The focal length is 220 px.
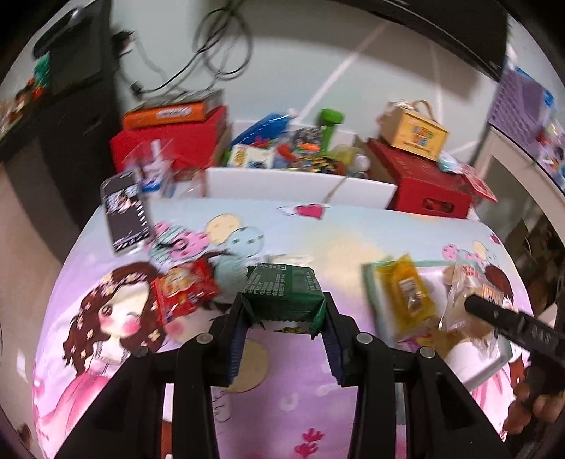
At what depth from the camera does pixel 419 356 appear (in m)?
0.063

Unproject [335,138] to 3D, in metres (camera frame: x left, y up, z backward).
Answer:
(-0.179, 0.346, -0.648)

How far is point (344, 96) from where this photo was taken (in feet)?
1.792

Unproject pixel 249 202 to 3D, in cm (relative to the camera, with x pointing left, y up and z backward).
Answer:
(6.0, 7.6, -39.8)

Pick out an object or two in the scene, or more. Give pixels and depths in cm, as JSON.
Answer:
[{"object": "green snack packet", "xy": [283, 295], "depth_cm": 10.3}, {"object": "cartoon-print table", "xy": [318, 240], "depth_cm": 35.1}]

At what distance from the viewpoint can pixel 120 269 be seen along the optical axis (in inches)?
10.52

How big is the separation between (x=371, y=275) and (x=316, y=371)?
0.152m

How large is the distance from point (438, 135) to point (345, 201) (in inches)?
18.08

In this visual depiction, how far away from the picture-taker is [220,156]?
0.490 metres

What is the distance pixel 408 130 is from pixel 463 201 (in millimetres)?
288

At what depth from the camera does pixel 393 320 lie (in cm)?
25.6

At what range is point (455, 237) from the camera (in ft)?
1.336

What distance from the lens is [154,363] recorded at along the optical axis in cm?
6.5

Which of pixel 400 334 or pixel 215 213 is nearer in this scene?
pixel 400 334

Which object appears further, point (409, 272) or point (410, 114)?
point (410, 114)

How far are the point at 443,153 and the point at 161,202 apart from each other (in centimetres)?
88.0

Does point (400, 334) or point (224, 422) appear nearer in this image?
point (224, 422)

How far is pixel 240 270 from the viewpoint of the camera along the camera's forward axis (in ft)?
0.885
